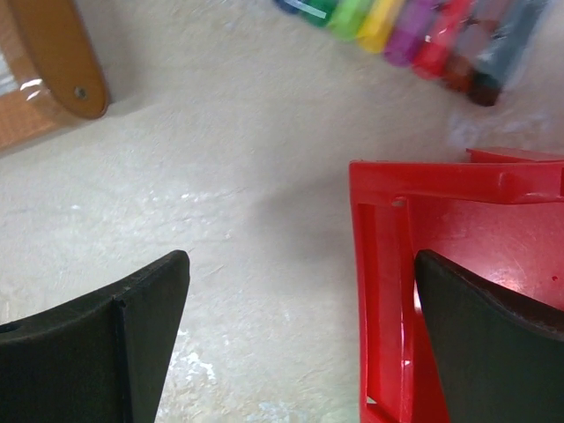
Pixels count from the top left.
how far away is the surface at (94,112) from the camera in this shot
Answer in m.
0.174

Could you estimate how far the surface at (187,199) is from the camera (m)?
0.194

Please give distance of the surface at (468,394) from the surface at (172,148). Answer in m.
0.159

